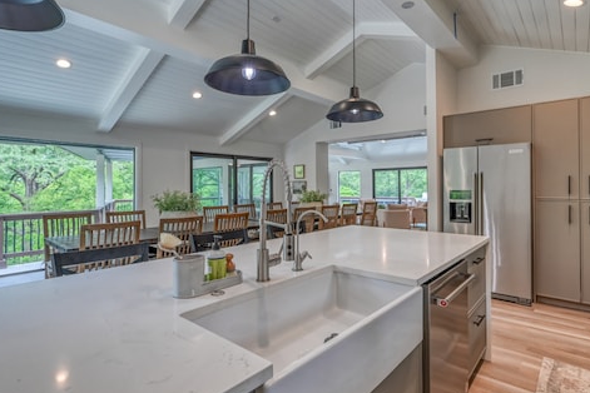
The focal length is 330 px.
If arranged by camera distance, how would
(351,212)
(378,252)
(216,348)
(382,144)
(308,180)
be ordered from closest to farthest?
(216,348) < (378,252) < (351,212) < (308,180) < (382,144)

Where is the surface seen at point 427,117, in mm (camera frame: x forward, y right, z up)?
(3933, 1662, 992)

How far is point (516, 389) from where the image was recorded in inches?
79.1

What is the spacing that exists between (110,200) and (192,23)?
3835 mm

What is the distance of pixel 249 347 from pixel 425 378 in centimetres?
76

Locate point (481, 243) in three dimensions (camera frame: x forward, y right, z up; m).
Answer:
(2.10, 1.25, -0.31)

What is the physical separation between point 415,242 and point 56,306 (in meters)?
1.86

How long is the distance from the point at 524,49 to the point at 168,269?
15.0 ft

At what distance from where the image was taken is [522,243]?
3.28 meters

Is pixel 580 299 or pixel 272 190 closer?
pixel 580 299

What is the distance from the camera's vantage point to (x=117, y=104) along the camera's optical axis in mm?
5033

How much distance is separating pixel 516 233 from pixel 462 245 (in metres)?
1.85

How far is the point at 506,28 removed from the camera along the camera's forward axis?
10.7ft

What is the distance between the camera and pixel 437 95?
3.81 meters

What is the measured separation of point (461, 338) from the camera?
1.72 meters

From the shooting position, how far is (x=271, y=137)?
7927 millimetres

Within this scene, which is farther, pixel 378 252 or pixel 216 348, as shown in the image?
pixel 378 252

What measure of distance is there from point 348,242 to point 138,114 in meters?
4.92

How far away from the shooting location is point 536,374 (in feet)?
7.02

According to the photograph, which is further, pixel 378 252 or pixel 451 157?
pixel 451 157

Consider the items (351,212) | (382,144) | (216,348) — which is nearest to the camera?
(216,348)

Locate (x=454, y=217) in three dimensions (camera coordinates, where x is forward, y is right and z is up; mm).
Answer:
(3733, 1882, -239)

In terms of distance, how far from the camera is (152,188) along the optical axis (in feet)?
20.8
